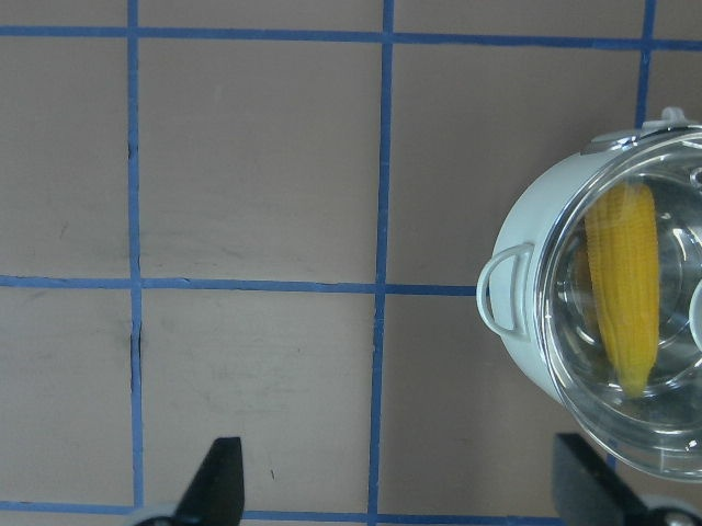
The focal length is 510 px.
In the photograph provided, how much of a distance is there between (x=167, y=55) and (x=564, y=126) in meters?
0.383

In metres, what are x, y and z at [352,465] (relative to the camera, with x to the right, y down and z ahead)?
(-0.003, 0.207, 0.516)

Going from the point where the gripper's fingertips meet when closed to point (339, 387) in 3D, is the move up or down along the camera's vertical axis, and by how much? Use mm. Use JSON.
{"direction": "down", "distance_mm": 67}

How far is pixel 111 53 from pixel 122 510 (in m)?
0.458

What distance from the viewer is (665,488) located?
20.36 inches

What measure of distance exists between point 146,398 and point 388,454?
0.251 m

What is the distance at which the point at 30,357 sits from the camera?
1.668 ft

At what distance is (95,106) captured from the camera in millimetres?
484

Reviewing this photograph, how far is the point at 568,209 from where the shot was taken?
1.184ft

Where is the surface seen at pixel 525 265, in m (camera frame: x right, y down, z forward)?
(0.127, 0.003, 0.380)

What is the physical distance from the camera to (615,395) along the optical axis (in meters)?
0.434

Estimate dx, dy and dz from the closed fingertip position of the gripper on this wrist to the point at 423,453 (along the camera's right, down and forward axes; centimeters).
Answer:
(5.7, 13.6, 35.4)

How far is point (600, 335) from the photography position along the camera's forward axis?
0.444 m

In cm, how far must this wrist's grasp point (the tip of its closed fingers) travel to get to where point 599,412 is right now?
29.1

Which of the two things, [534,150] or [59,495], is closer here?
[534,150]

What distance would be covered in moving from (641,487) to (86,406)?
57.2 centimetres

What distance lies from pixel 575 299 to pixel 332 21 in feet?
1.116

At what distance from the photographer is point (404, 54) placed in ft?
1.568

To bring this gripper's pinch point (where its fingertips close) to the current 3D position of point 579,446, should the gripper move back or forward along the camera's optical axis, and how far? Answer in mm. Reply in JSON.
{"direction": "back", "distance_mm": 27}

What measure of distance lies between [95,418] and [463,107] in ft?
1.567

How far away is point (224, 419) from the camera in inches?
20.20

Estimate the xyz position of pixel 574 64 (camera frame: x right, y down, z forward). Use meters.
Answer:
(0.206, -0.187, 0.478)

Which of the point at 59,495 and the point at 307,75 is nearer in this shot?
the point at 307,75

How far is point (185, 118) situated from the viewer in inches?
19.08
